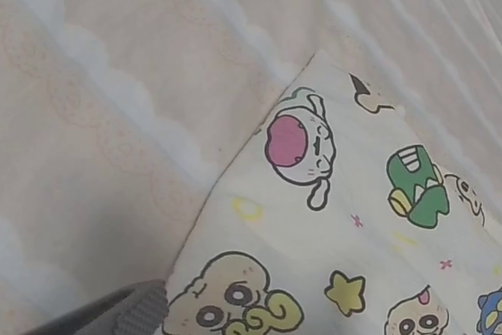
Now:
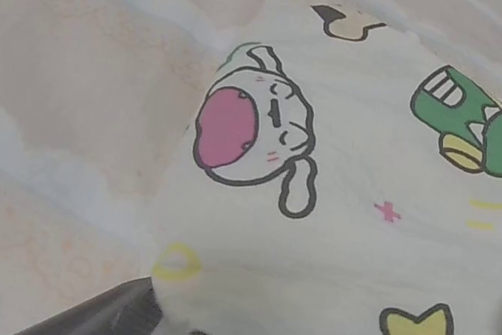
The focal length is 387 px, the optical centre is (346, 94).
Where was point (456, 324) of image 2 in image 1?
[365, 291]
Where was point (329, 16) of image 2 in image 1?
[359, 88]
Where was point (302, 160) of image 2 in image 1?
[325, 180]
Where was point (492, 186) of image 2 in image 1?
[409, 228]
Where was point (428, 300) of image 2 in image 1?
[357, 273]
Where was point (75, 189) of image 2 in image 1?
[182, 151]
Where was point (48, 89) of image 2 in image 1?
[173, 77]
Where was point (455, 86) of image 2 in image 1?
[417, 159]
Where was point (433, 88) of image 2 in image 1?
[404, 156]
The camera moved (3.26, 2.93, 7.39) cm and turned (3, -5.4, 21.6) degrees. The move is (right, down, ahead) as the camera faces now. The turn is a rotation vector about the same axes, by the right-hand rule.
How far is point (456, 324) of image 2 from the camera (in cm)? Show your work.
In image 1: (365, 291)
Lens distortion: too large to triangulate
Depth by eye ≈ 8.6 cm
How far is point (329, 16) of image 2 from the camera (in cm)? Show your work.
In image 1: (359, 88)
Lens distortion: small
Corrected for the turn = (359, 88) rotated by (-3, 5.4, -21.6) degrees = (396, 97)
Shift in y = 97 − 16 = 81 px
Pixels from centre = 97 − 94 = 3 px
Depth = (focal length × move down − pixels from centre × move ahead) ÷ shift = (387 × 2.93 − 3 × 7.39) ÷ 81 = (1133.91 − 22.17) ÷ 81 = 1111.74 ÷ 81 = 13.7 cm
